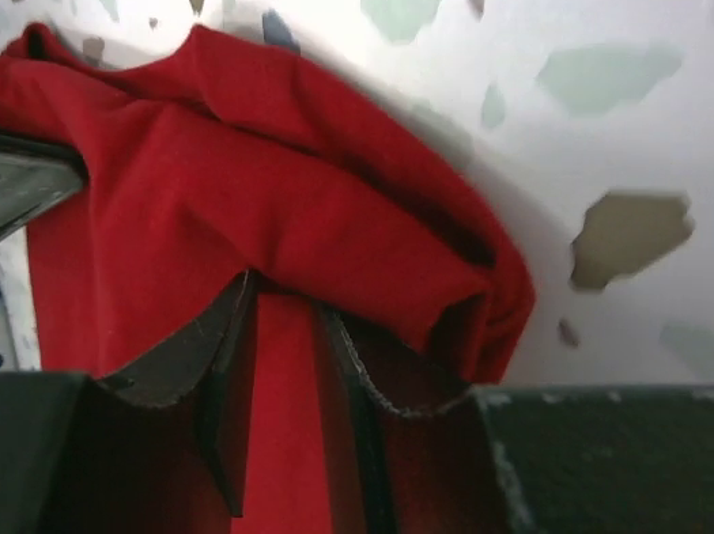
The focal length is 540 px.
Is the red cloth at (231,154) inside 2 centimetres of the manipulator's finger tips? no
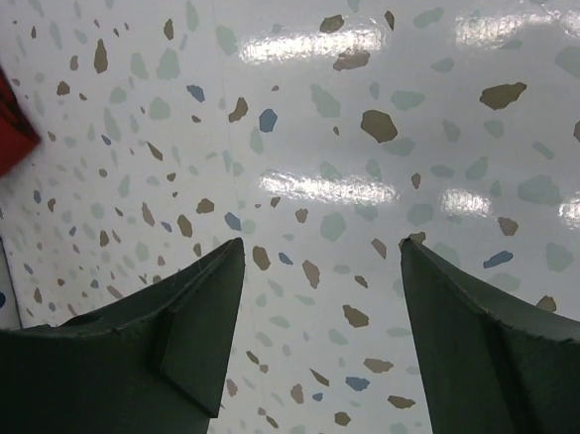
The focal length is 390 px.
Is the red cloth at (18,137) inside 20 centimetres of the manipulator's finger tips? no
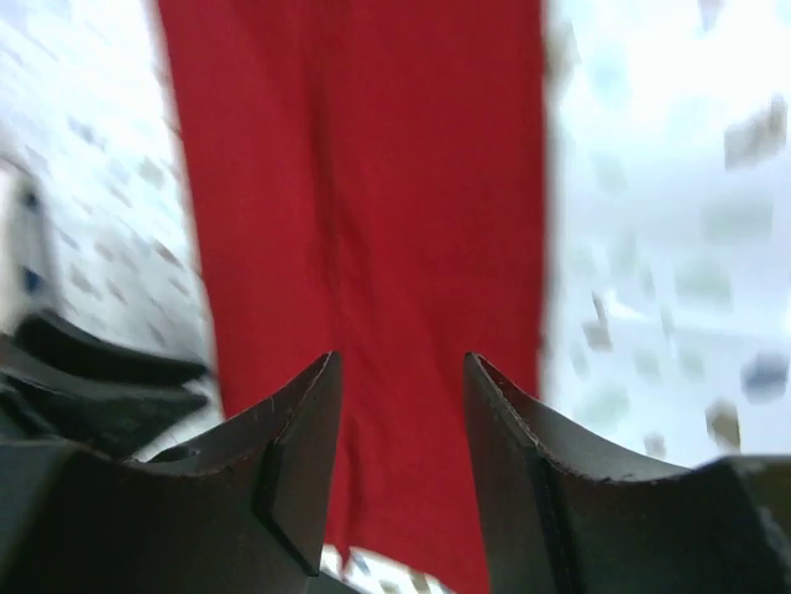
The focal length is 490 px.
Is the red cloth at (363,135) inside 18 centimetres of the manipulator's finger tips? yes
